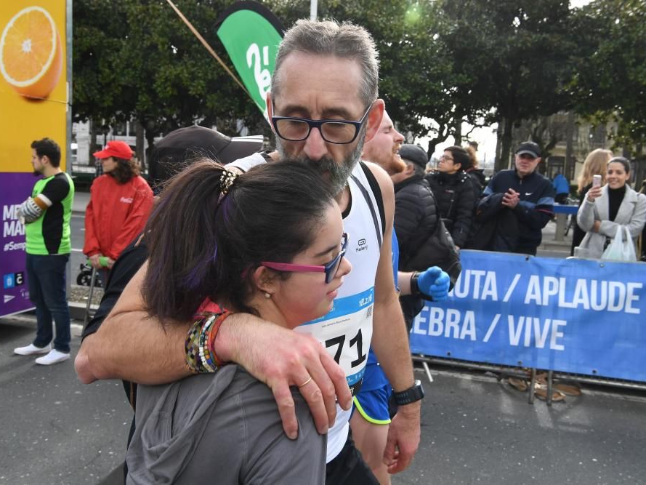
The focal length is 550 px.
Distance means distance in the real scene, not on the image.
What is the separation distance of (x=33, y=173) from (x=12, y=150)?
293 mm

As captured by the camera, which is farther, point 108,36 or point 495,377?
point 108,36

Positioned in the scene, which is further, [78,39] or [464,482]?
[78,39]

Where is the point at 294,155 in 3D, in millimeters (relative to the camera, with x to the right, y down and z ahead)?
(-75, -227, 1446)

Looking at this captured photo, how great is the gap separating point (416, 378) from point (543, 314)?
3.77ft

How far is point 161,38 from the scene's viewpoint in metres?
16.1

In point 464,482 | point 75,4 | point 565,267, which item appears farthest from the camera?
point 75,4

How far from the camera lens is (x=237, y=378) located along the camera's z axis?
0.98 m

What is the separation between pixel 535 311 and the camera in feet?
14.4

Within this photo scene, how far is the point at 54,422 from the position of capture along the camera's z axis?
366 cm

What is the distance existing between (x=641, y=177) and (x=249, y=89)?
3060 centimetres

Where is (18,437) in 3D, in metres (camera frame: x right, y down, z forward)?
(-1.92, 1.23, 3.44)

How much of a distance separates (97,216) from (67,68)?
193cm

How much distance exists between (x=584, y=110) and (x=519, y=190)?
561 inches

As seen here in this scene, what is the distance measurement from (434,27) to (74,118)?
45.9 feet

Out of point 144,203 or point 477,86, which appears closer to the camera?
point 144,203

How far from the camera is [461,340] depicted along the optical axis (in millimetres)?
4611

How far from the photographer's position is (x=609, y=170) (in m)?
5.49

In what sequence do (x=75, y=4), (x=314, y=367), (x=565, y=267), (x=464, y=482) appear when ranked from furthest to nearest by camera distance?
(x=75, y=4) → (x=565, y=267) → (x=464, y=482) → (x=314, y=367)

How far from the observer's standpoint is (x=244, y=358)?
3.23 ft

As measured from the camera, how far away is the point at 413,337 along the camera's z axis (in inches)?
186

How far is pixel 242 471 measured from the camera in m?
0.94

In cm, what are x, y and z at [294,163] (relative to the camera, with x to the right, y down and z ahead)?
(-6, -17, 117)
